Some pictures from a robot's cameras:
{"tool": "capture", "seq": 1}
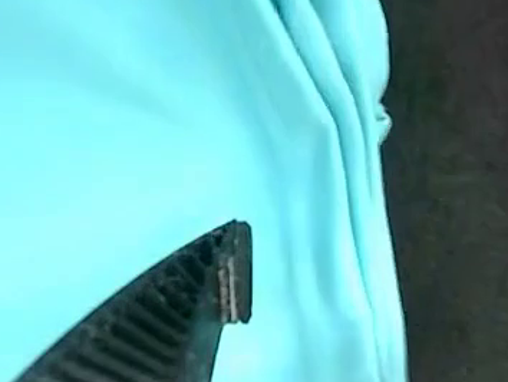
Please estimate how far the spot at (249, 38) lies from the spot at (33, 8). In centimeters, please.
The spot at (249, 38) and the spot at (33, 8) are 4.7 centimetres apart.
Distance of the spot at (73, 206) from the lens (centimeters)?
The spot at (73, 206) has a depth from the camera of 15.2 centimetres.
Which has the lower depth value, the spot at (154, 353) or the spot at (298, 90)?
Of the spot at (154, 353) and the spot at (298, 90), nearest the camera position is the spot at (154, 353).
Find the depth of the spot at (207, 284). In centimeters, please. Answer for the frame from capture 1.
The depth of the spot at (207, 284) is 11.3 centimetres.
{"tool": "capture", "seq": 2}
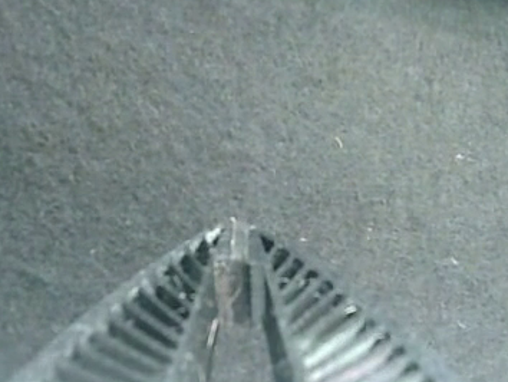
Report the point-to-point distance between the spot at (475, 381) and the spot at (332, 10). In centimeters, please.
The straight-line distance between the spot at (475, 381) and the spot at (332, 10) is 9.5 centimetres.
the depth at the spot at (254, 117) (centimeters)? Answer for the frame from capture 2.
The spot at (254, 117) is at a depth of 15.2 centimetres.
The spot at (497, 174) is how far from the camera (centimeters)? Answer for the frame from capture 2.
The camera is separated from the spot at (497, 174) by 16.2 centimetres.
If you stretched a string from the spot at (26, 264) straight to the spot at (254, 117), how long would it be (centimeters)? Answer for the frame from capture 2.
The estimated distance from the spot at (254, 117) to the spot at (26, 264) is 5.9 centimetres.
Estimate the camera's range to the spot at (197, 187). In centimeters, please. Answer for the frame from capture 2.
The depth of the spot at (197, 187) is 14.8 centimetres.
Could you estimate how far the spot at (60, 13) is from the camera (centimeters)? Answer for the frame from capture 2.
The depth at the spot at (60, 13) is 14.5 centimetres.
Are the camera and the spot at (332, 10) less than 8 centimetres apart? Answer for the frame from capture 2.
nope
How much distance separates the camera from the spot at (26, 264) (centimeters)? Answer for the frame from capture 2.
The spot at (26, 264) sits 14.0 centimetres from the camera.
